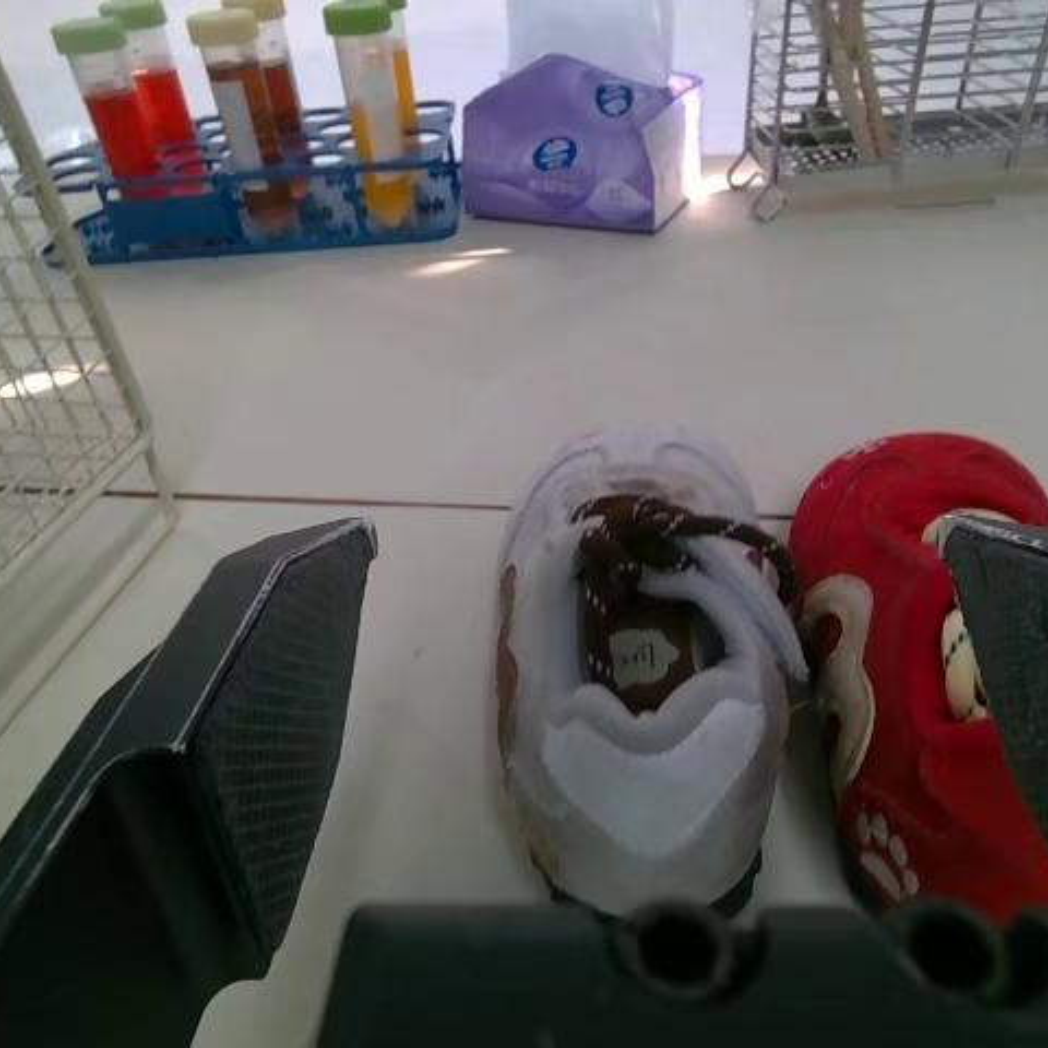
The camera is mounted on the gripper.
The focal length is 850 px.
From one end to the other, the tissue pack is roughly 14.2cm.
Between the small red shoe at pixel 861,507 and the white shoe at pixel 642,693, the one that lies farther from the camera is the small red shoe.
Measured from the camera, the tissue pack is 48.9cm away.
